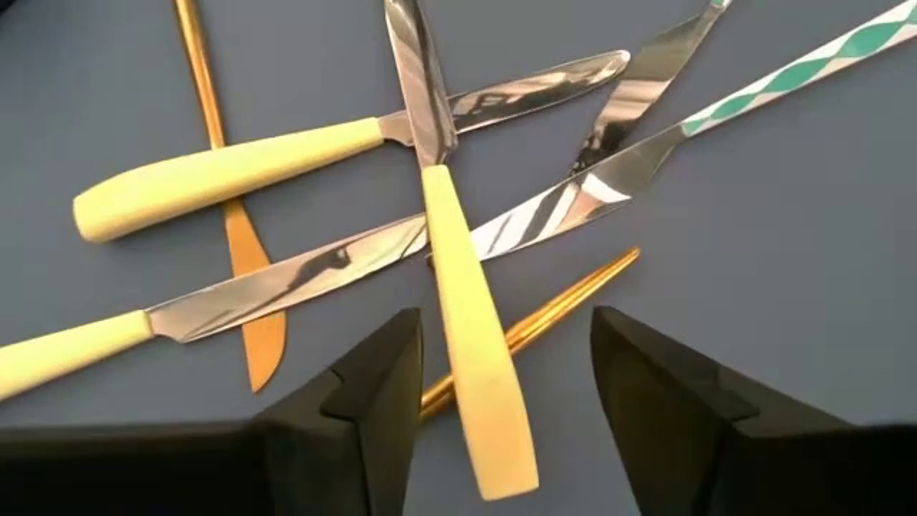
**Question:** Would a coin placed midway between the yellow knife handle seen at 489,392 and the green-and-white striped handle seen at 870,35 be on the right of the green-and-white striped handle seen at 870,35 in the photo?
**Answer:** no

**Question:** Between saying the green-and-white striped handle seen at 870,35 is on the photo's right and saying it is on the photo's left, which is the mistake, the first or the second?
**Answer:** the second

